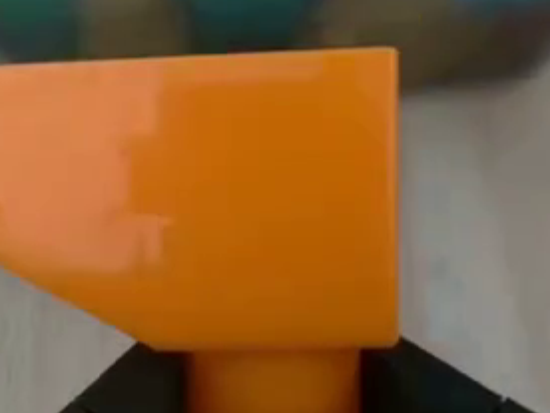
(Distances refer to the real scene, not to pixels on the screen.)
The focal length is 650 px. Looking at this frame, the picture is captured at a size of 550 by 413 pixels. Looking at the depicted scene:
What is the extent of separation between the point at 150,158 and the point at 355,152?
0.98 inches

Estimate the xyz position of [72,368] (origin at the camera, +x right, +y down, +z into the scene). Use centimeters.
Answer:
(-6.1, 4.8, 18.7)

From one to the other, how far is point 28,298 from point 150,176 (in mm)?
137

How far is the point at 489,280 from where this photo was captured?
0.634ft

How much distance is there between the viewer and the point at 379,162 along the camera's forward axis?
0.08 meters

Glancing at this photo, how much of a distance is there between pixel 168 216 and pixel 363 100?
2.7 cm

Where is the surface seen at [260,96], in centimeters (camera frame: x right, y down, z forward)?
(-0.2, -1.3, 7.9)

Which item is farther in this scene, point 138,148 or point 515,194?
point 515,194

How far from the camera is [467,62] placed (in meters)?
0.21

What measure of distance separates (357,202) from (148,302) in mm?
29

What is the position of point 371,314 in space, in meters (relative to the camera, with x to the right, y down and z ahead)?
(0.012, 0.013, 0.082)

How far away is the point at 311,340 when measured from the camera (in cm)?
8.1

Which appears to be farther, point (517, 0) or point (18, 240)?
point (517, 0)

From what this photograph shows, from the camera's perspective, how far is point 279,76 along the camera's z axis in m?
0.08

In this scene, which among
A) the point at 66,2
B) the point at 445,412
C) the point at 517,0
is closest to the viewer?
the point at 445,412

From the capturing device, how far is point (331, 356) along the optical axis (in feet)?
0.28

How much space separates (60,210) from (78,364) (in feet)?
0.40

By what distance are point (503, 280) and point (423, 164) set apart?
0.140 ft

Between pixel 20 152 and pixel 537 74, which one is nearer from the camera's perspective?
pixel 20 152

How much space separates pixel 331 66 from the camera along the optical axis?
3.10 inches

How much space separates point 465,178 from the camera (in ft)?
0.68

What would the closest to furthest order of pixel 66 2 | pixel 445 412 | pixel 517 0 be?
pixel 445 412 → pixel 66 2 → pixel 517 0

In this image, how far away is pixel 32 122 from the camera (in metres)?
0.08
